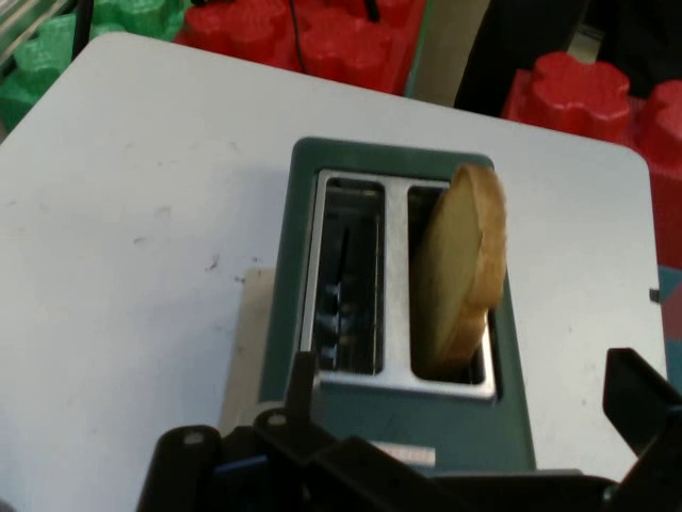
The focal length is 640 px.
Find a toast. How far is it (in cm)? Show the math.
Pixel: (465, 267)
Opposite edges: (457, 169), (457, 370)
Size in pixels = 370 - 169 = 201 px
Physical size ~ 10.6 cm
Depth = focal length * physical size / size in pixels = 640 * 10.6 / 201 = 33.8 cm
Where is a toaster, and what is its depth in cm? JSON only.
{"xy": [282, 319], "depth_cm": 31.9}
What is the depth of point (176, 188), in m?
0.58
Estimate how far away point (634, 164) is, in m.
0.66
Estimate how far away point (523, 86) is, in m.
0.90
